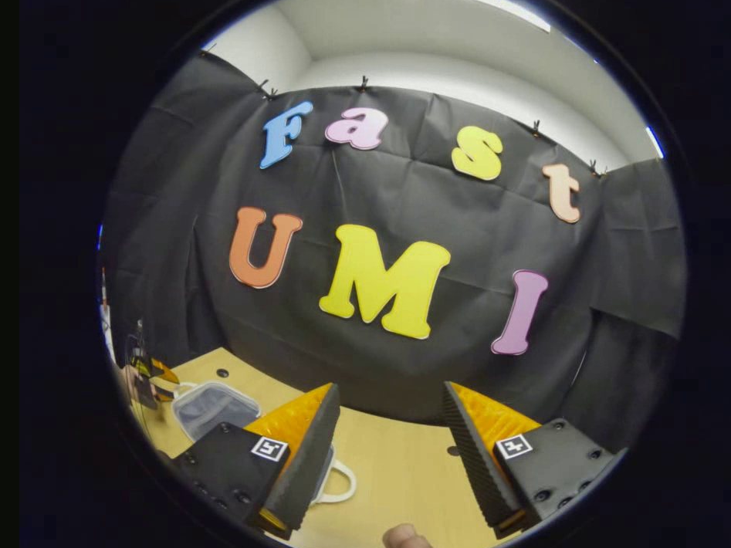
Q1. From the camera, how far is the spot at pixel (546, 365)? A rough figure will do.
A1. ~69 cm.

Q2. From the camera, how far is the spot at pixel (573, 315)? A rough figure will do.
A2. ~69 cm.

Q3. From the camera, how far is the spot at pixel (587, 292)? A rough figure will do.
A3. ~69 cm.

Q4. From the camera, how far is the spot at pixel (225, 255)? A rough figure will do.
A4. ~84 cm.

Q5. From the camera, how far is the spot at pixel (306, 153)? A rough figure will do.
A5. ~83 cm.

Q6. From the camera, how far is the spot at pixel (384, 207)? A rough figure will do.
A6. ~79 cm.

